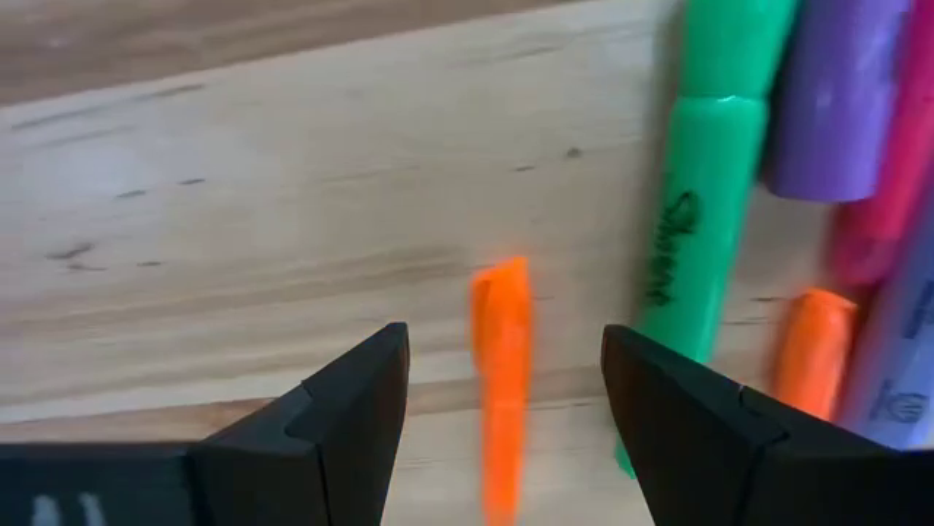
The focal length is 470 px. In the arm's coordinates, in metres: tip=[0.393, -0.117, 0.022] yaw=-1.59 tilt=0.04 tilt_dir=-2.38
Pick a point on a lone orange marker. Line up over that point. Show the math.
Lone orange marker: pixel (501, 371)
Where the gripper would land: (512, 339)
Gap right in the picture ≈ -0.003 m
Gap up in the picture ≈ -0.009 m
Picture right, in the arm's axes = (cos(yaw), sin(yaw)) = (cos(-1.59), sin(-1.59)) = (-0.019, -1.000)
Picture up, in the arm's axes = (-sin(yaw), cos(yaw)) = (1.000, -0.019)
Move = gap right × picture right + gap up × picture up = -0.003 × (-0.019, -1.000) + (-0.009) × (1.000, -0.019) = (-0.009, 0.003) m
Goal = tip + move = (0.393, -0.117) + (-0.009, 0.003) = (0.384, -0.114) m
Length of the move = √((-0.009)² + 0.003²) = 0.009 m
Lined up before moving (within 0.02 m)? 0.009 < 0.02, so yes
